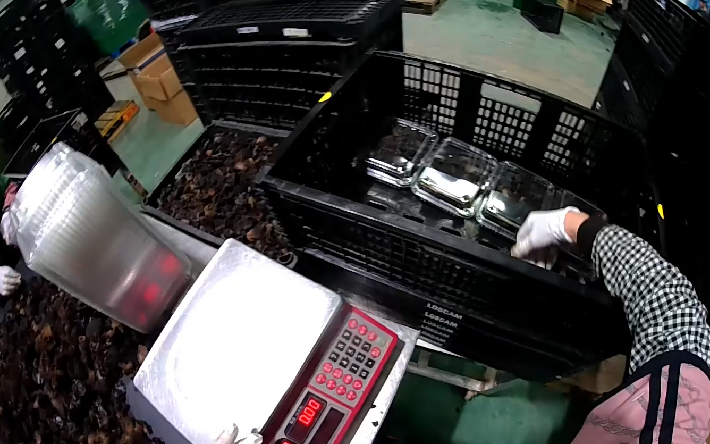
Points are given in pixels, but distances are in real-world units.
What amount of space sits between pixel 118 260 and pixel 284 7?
67.6 cm

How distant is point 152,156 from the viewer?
1951 millimetres

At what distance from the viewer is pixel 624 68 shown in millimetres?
779

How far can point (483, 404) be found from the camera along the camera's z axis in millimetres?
1033

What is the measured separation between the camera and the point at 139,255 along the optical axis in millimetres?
454

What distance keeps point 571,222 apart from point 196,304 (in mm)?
546

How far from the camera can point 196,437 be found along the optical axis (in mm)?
322

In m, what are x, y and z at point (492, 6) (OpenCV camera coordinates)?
(1.603, -2.541, 2.948)

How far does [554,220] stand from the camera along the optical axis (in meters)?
0.399

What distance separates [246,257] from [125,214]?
0.205 meters

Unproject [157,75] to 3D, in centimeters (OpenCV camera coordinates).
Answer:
(-134.2, -103.0, 177.0)

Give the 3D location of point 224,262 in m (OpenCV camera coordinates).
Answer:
(-0.200, 0.061, 0.471)

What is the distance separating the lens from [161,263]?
20.21 inches

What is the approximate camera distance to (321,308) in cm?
41.9

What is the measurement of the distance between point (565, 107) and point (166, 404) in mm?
813

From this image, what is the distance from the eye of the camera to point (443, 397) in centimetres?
107.5
